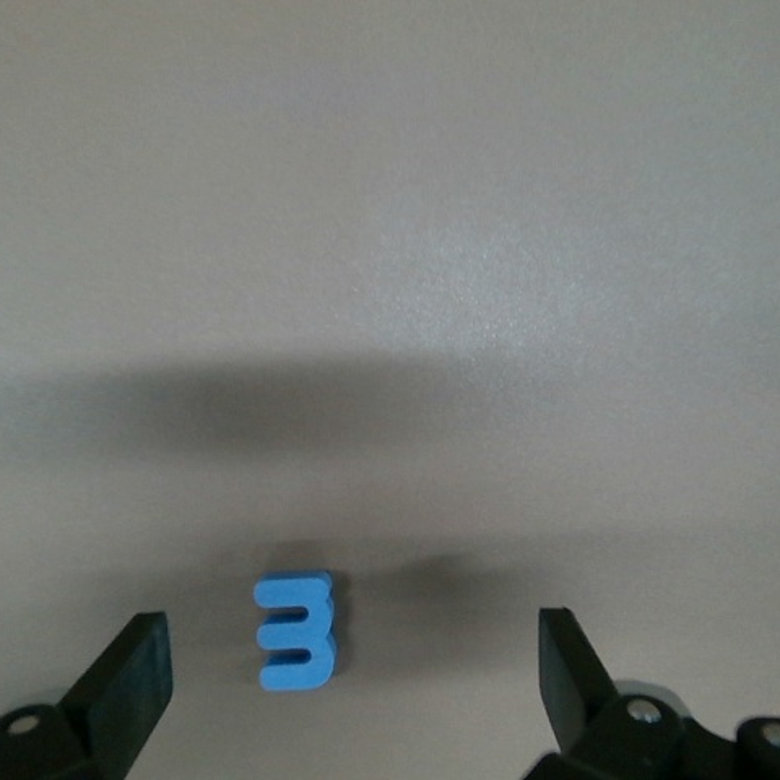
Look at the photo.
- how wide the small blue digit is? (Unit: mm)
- Looks like 23 millimeters.
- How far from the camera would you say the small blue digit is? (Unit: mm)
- It's 199 millimeters away.
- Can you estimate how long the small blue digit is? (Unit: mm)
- Roughly 38 millimeters at its longest.
